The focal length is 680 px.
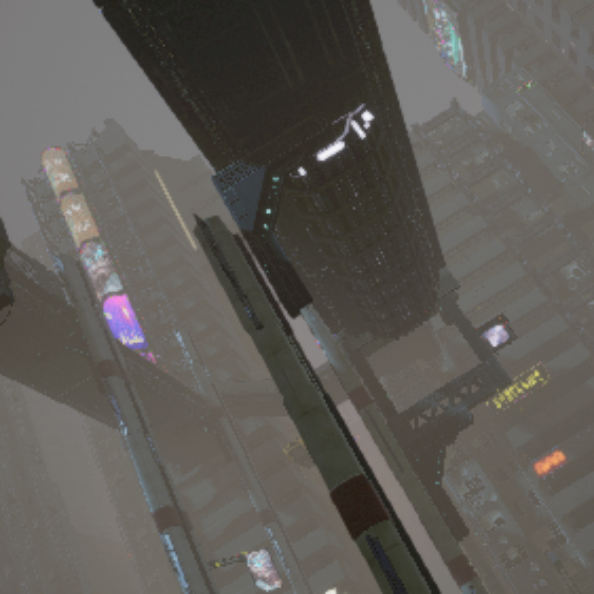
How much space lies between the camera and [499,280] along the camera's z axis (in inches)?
2196

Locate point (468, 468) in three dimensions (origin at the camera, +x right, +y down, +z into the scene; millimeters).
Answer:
(13577, 13541, 50939)

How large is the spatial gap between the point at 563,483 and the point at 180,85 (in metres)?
41.3

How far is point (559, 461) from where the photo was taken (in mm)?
47289

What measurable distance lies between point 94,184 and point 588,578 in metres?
64.1

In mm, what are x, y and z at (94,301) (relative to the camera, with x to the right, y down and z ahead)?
(-11177, 448, 40560)

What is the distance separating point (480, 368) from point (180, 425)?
28716 mm

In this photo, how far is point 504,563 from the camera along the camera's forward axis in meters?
46.9

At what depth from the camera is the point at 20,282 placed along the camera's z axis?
37408 millimetres

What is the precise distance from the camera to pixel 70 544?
77.5m

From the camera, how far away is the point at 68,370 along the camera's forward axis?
141 feet

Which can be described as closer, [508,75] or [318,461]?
[318,461]

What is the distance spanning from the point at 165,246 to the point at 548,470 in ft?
148

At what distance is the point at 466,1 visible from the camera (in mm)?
77824

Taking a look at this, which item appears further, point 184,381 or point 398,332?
point 184,381

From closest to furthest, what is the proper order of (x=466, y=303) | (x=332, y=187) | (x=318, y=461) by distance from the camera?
(x=318, y=461)
(x=332, y=187)
(x=466, y=303)

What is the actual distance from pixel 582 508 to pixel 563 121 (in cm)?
3772

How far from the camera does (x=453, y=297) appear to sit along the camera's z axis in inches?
1400

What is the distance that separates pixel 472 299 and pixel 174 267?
3155cm

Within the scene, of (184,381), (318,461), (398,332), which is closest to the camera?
(318,461)

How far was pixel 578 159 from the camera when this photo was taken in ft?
204

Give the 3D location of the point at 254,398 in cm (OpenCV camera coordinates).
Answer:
(-305, 811, 5350)

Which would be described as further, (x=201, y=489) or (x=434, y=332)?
(x=201, y=489)
